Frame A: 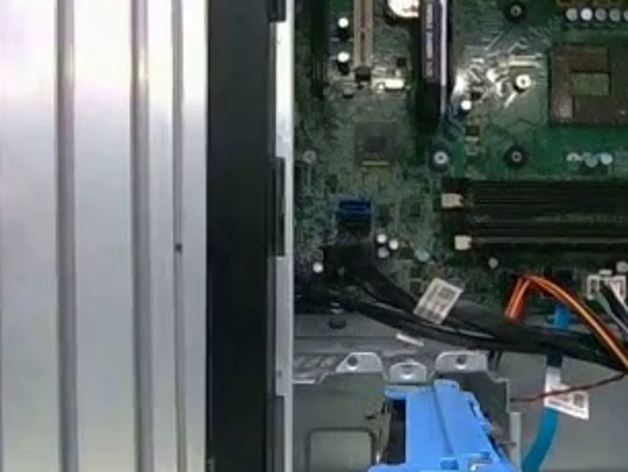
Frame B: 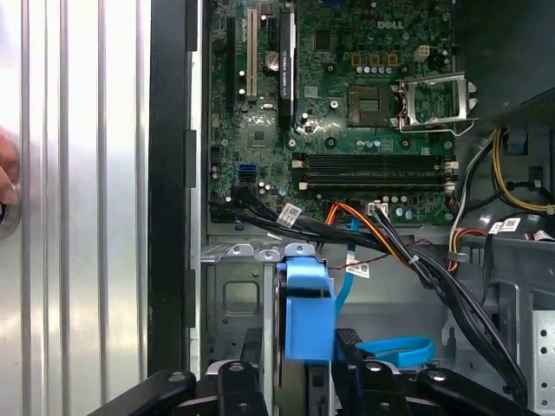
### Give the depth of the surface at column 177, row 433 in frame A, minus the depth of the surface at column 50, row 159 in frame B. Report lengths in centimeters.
8.0cm

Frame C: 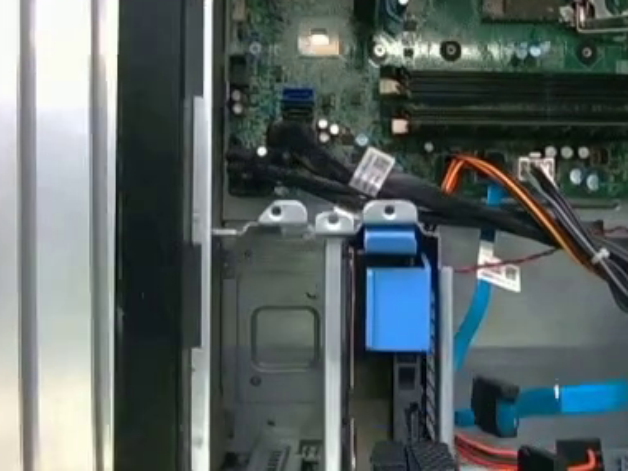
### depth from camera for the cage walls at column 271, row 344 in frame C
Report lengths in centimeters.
approximately 36.9cm

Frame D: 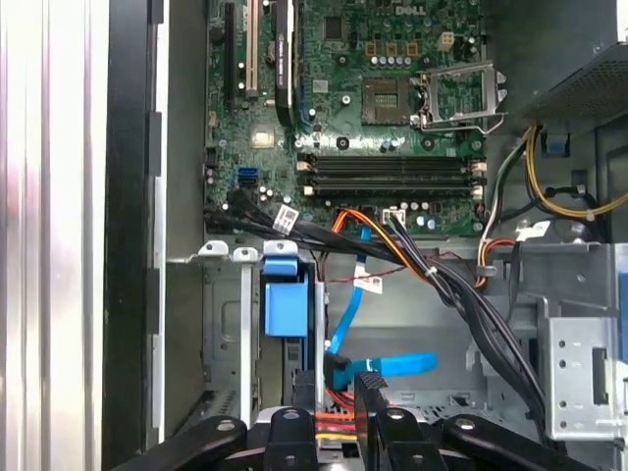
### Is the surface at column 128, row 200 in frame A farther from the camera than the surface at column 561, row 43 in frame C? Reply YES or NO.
YES

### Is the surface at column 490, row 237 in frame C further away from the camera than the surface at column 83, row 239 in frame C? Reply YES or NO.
NO

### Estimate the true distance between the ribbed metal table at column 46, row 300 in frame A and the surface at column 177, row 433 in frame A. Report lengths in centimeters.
approximately 10.0cm

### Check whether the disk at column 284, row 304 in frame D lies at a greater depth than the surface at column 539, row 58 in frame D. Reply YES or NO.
NO

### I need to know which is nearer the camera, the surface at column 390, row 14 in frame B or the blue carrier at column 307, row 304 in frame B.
the blue carrier at column 307, row 304 in frame B

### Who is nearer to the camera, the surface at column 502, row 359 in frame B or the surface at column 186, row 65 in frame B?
the surface at column 186, row 65 in frame B

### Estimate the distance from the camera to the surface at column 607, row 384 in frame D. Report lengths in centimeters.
approximately 19.4cm

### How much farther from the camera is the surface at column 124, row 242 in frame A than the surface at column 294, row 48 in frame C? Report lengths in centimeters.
9.2cm

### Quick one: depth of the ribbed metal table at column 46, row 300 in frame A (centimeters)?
approximately 44.6cm

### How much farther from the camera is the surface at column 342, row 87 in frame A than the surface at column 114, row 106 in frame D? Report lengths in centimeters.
23.9cm

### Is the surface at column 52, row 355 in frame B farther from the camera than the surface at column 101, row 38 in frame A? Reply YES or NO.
NO

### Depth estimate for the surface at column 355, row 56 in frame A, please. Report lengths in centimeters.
approximately 41.1cm

